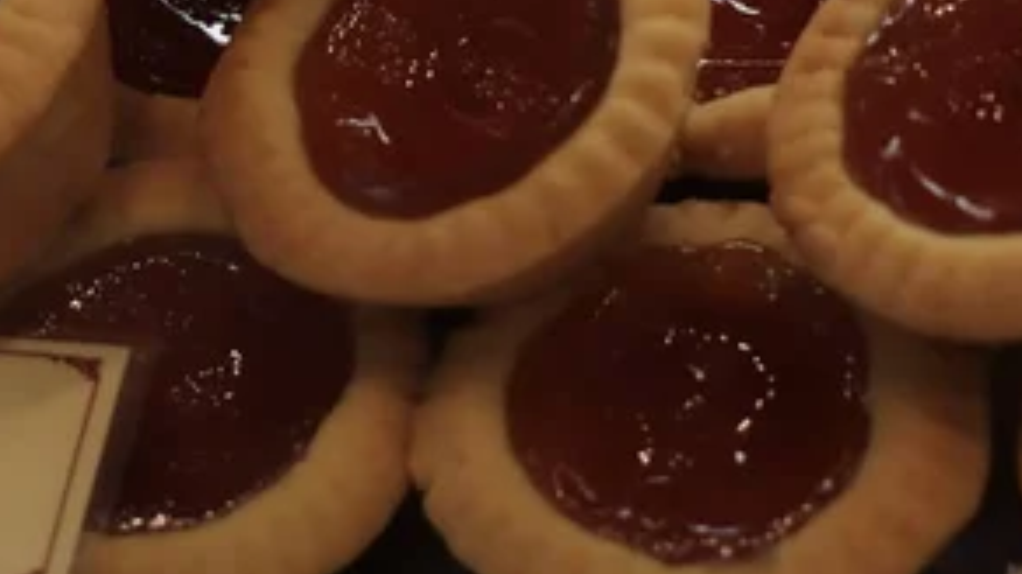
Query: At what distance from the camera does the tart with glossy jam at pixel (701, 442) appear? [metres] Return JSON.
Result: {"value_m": 0.379}
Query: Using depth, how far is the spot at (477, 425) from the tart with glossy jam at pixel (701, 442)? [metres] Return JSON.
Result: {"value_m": 0.027}
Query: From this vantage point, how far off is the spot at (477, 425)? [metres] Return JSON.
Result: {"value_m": 0.386}
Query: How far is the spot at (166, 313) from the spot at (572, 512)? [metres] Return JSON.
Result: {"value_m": 0.060}
